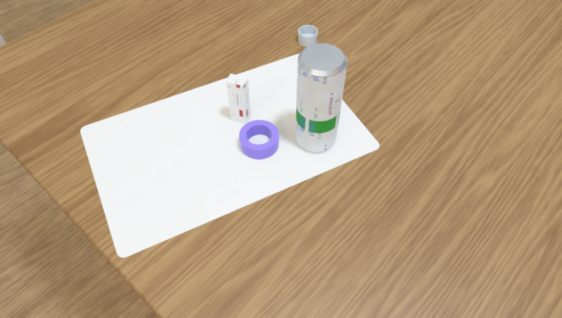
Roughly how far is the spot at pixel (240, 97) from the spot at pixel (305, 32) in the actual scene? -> 21 centimetres.
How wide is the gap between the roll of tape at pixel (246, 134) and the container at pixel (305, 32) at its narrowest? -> 18 centimetres.
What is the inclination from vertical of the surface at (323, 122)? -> 0 deg.
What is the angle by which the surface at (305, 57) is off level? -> 1 deg.
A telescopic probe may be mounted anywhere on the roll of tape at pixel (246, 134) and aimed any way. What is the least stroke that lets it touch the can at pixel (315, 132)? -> 2 centimetres.
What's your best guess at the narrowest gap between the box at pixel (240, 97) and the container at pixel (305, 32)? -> 17 centimetres.
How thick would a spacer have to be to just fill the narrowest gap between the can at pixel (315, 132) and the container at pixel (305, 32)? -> 16 centimetres.
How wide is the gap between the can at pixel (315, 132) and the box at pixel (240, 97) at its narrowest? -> 7 centimetres.
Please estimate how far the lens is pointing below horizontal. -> 53 deg.
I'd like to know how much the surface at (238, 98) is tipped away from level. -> 90 deg.
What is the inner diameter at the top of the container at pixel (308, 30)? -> 3 centimetres.
